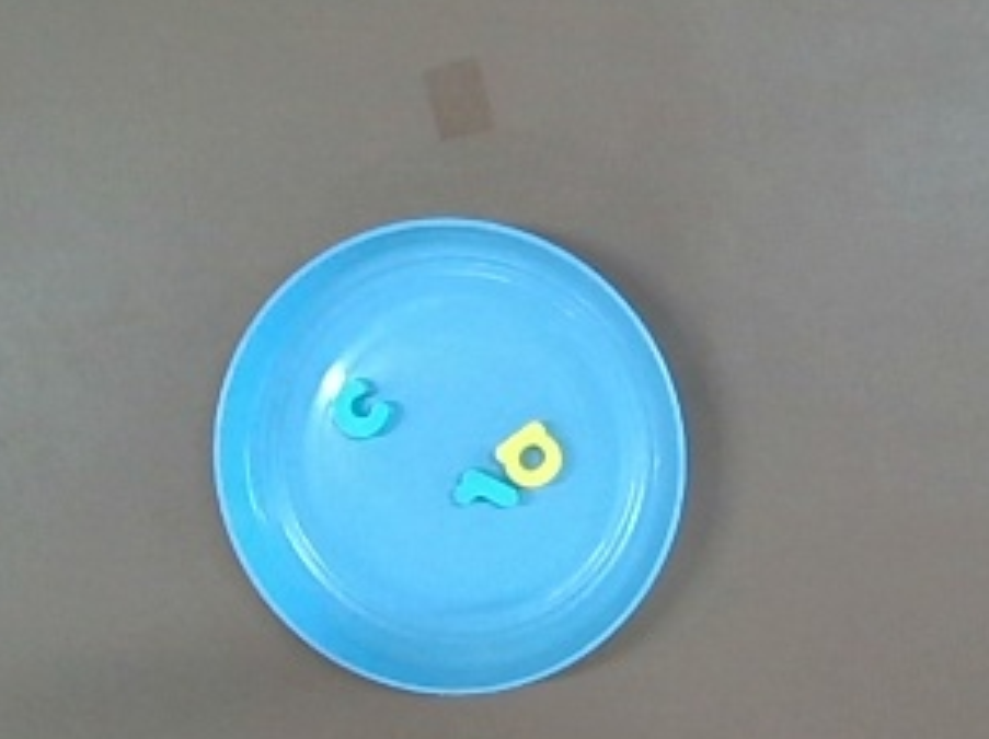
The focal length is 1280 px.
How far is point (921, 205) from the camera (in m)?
0.525
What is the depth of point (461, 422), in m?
0.544
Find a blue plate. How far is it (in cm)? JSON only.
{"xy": [445, 566], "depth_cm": 55.3}
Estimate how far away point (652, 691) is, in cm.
56.2
